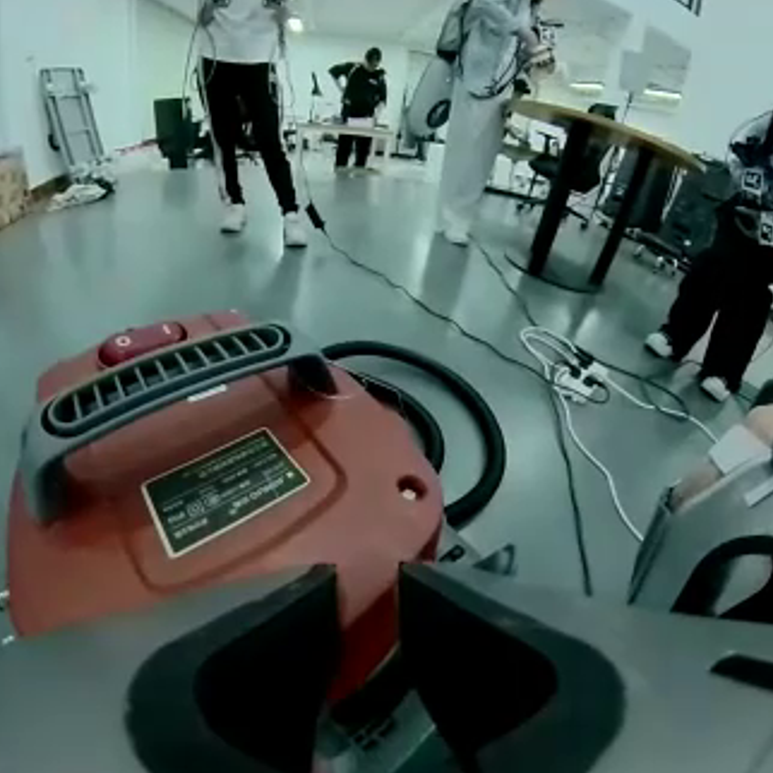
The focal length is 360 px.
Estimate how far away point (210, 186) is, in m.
2.542
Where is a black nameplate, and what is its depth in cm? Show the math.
Location: (229, 490)
Opposite edges: (153, 524), (289, 456)
Span in pixels = sqrt((289 - 153)^2 + (524 - 456)^2) = 152 px
Actual span: about 6.2 cm
Distance = focal length * actual span / span in pixels = 360 * 6.2 / 152 = 14.7 cm
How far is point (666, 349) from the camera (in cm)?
124.7
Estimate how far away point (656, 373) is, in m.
1.145
